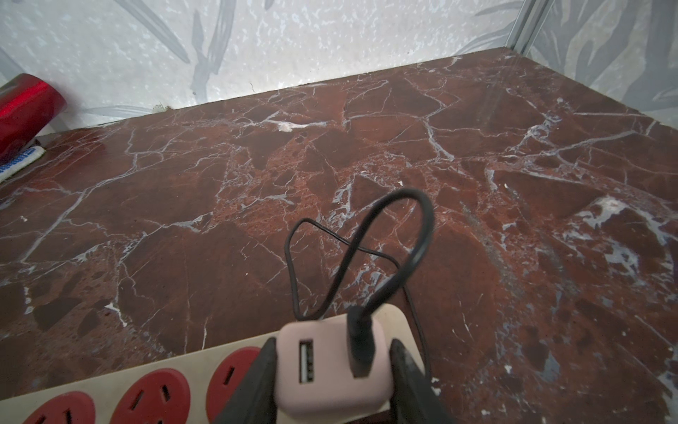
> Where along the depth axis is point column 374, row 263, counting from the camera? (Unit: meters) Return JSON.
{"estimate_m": 0.193}
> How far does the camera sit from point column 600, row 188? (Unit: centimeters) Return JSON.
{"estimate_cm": 23.2}
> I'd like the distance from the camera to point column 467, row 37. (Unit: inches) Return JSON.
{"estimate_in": 18.1}
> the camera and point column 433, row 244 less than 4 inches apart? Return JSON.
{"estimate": false}
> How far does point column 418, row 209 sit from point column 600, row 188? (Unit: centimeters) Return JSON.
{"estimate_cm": 18.1}
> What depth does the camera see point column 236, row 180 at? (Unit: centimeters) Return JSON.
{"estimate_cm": 25.7}
